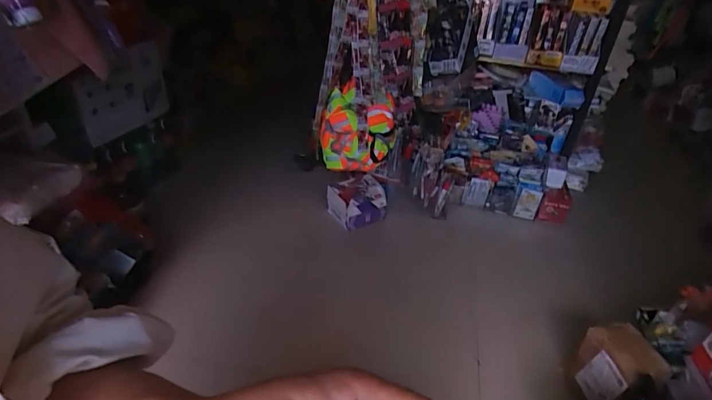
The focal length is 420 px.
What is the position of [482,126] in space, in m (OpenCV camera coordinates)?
(0.433, -0.250, 1.455)

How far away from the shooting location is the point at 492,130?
146.4 cm

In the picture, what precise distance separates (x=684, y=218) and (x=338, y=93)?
3.762 ft

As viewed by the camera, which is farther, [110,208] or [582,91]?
[582,91]

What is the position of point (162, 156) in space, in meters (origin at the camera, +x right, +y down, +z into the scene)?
(-0.597, -0.135, 1.311)

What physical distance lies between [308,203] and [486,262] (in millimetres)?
653

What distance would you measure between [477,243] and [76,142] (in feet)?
3.92

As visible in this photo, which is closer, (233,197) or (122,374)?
(122,374)

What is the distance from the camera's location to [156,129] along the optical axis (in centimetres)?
127.8

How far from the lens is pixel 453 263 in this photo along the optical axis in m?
1.47

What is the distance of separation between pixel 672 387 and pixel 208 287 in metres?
1.23

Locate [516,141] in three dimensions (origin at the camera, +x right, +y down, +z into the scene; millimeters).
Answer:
(518, -188, 1374)

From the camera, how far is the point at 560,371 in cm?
92.1

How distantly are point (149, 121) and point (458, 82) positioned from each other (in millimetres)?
939

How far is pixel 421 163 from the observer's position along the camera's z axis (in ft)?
4.19

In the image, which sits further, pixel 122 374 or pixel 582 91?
pixel 582 91

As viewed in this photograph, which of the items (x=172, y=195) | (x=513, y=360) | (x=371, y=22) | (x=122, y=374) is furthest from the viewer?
(x=172, y=195)

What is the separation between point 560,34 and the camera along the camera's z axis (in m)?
1.39

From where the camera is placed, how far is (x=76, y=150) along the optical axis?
41.52 inches

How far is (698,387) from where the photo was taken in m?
0.72

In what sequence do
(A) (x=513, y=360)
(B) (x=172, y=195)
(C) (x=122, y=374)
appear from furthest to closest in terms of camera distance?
(B) (x=172, y=195) → (A) (x=513, y=360) → (C) (x=122, y=374)

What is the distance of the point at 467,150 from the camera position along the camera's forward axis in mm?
1393

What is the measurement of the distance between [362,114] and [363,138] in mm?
74
